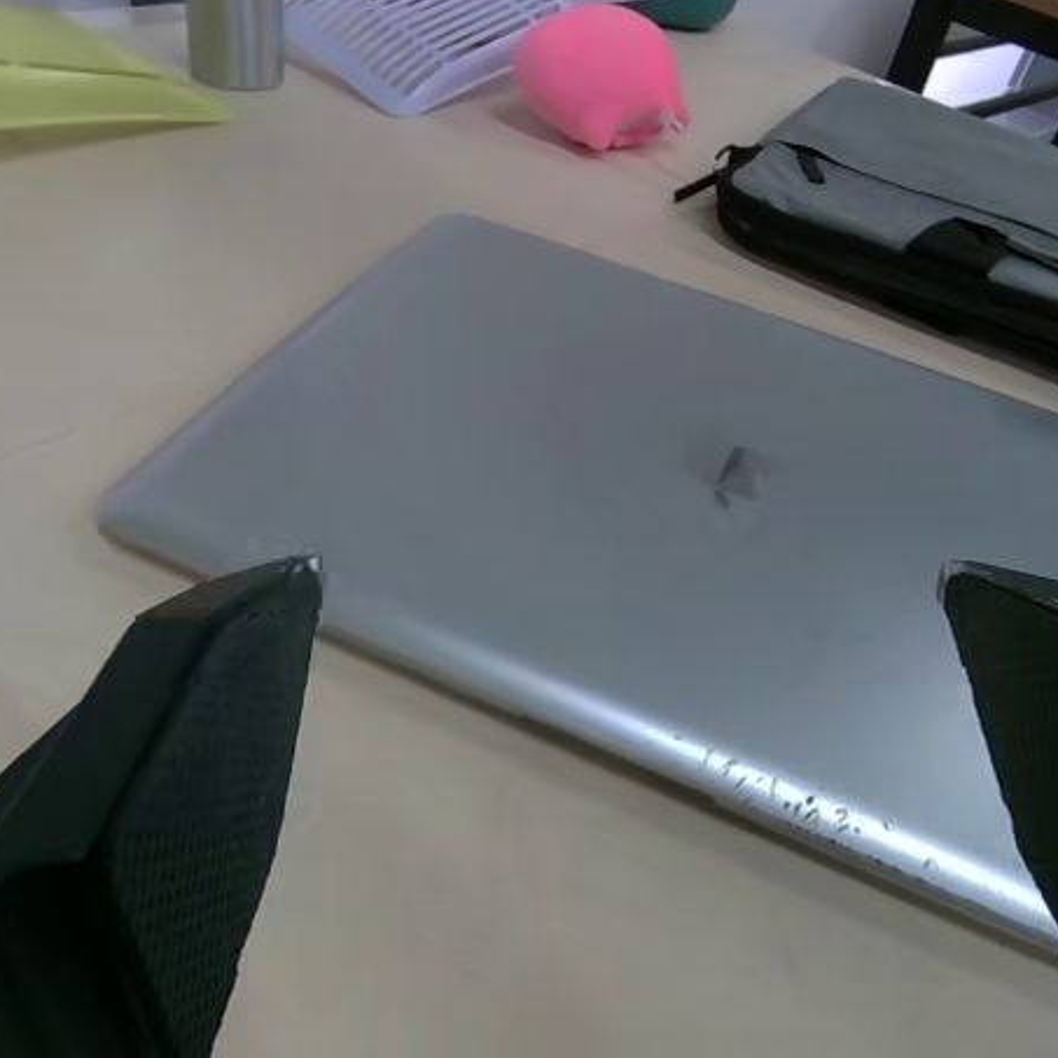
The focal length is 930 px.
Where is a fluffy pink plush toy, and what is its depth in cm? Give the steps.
Position in the image: (596, 66)
Edge pixels: (523, 95), (676, 61)
Apparent size = √((676 − 523)² + (95 − 61)²) = 157 px
True size ≈ 9.1 cm
Depth = focal length × true size ÷ apparent size = 930 × 9.1 ÷ 157 = 53.9 cm
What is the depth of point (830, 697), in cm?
23.4
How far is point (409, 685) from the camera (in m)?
0.227
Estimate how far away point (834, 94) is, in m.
0.607
